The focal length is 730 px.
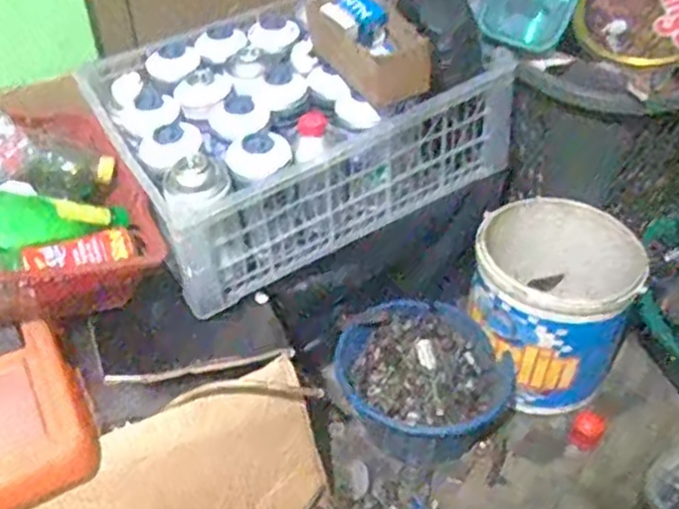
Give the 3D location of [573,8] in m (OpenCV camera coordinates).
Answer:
(0.249, -0.263, 0.793)

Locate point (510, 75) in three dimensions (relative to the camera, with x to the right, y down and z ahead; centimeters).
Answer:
(18.5, -19.5, 80.2)

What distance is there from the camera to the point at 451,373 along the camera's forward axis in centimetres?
83.8

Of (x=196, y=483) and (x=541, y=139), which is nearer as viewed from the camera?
(x=196, y=483)

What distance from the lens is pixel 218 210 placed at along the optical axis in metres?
0.686

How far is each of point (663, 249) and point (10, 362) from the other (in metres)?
0.740

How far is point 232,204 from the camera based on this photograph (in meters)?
0.693

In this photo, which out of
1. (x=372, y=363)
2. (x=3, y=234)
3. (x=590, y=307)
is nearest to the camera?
(x=3, y=234)

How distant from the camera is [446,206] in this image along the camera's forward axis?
0.876 metres

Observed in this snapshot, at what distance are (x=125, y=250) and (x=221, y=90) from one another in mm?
218

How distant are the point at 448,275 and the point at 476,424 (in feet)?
0.609

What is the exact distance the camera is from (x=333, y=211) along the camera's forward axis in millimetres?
787

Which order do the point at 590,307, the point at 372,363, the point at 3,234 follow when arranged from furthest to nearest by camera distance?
the point at 372,363, the point at 590,307, the point at 3,234

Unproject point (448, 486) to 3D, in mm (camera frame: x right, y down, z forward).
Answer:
(120, 256, 813)

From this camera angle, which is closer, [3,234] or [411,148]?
[3,234]

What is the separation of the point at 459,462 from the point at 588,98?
42.4 centimetres

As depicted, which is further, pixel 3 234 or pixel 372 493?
pixel 372 493

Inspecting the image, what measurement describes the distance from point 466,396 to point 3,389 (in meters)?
0.478

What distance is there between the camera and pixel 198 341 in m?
0.820

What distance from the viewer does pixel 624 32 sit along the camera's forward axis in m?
0.792

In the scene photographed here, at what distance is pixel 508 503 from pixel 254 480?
28.1cm

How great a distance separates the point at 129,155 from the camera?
74.9 cm

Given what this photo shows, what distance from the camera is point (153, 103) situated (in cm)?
76.6
